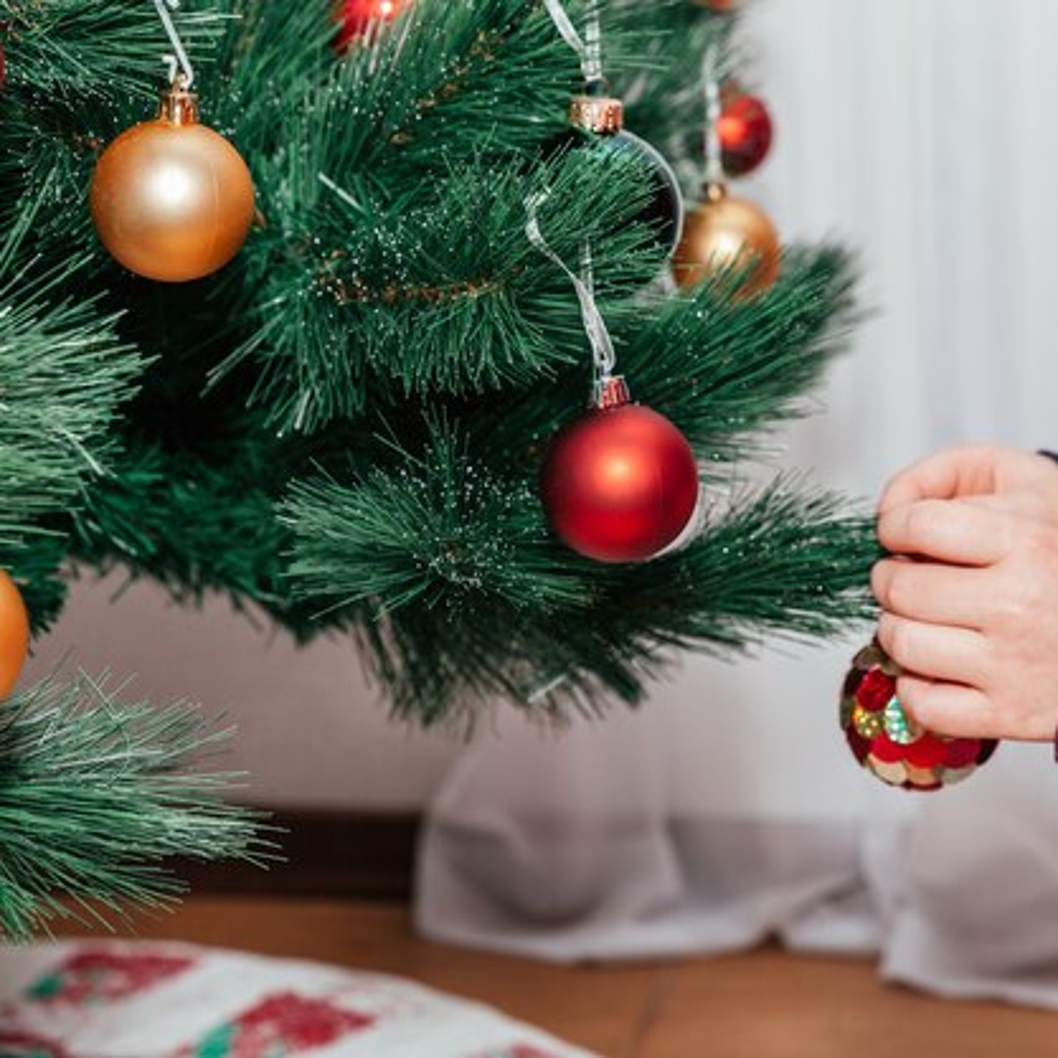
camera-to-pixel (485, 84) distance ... 1.12 metres
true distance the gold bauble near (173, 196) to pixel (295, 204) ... 0.10 metres
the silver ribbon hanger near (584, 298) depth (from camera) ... 1.07 metres
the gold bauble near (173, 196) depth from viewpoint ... 1.03 metres
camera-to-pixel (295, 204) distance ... 1.13 metres
